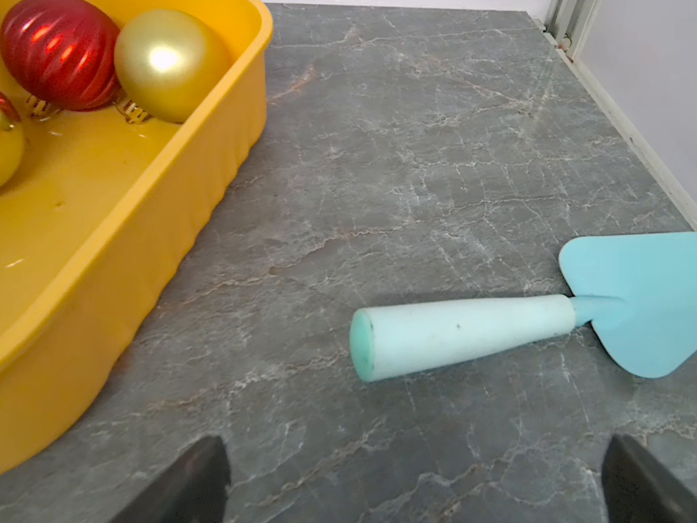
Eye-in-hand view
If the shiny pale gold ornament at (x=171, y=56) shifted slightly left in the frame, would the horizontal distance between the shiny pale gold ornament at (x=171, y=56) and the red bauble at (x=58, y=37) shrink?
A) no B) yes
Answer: B
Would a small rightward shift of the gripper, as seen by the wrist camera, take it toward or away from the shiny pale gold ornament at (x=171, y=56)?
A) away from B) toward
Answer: A
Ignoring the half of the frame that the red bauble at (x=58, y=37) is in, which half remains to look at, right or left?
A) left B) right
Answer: B
